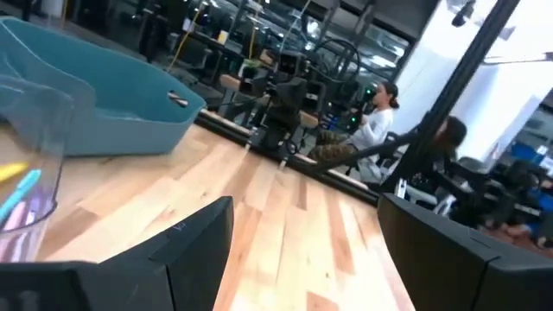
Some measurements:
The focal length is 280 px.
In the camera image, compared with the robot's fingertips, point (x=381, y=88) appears higher.
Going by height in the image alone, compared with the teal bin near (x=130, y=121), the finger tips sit lower.
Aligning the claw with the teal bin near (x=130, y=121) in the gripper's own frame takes 226 millimeters to the left and 32 millimeters down.
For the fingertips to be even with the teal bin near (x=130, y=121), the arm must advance 298 millimeters.
